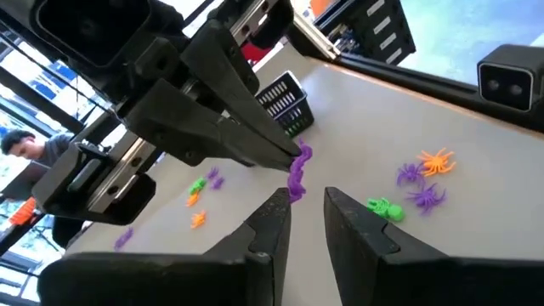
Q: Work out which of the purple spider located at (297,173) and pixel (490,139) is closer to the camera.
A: purple spider located at (297,173)
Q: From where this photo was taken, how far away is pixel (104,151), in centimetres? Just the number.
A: 15.6
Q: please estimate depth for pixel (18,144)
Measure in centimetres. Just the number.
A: 196.0
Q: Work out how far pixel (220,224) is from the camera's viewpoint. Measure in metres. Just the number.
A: 0.391
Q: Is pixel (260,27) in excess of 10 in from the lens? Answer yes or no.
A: no
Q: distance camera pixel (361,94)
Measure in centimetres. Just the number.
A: 38.5
